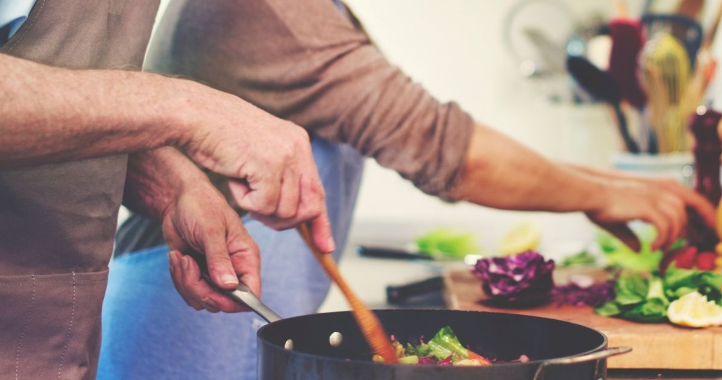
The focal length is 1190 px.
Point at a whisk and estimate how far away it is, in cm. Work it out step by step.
Pixel: (667, 88)
Edges: (661, 32), (671, 150)
Size in pixels = sqrt((671 - 661)^2 + (150 - 32)^2) = 118 px
Actual size: about 17.7 cm
Distance = focal length * actual size / size in pixels = 1190 * 17.7 / 118 = 178.5 cm
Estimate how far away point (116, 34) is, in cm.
100.6
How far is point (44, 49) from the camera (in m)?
0.95
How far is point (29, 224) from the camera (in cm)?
95.8
